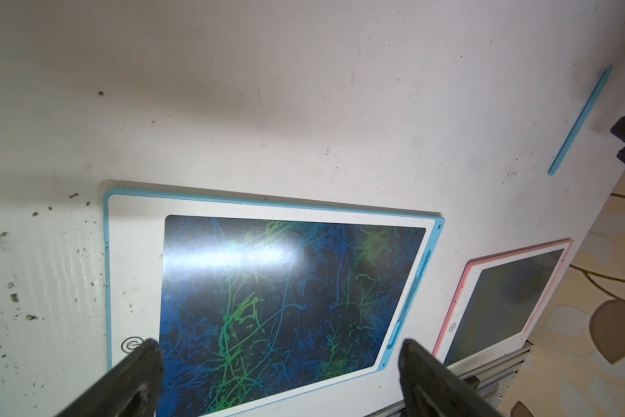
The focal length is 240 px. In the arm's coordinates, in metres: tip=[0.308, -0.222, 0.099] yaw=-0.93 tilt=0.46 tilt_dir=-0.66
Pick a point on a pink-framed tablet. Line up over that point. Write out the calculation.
Pink-framed tablet: pixel (508, 283)
Going straight down, the gripper lands at: (228, 253)
Offset right in the image ≈ 0.417 m
Offset up in the image ≈ -0.136 m
Image right, in the arm's axes = (cos(yaw), sin(yaw)) = (cos(-0.93), sin(-0.93)) = (0.598, -0.802)
Image up, in the arm's axes = (-sin(yaw), cos(yaw)) = (0.802, 0.598)
Move = offset right * image right + offset up * image up = 0.417 * (0.598, -0.802) + (-0.136) * (0.802, 0.598) = (0.140, -0.416) m
Goal = tip + move = (0.308, -0.222) + (0.140, -0.416) = (0.448, -0.638) m
Length of the move = sqrt(0.140^2 + (-0.416)^2) = 0.439 m
Lined up already (within 0.02 m)? 0.439 >= 0.02, so no
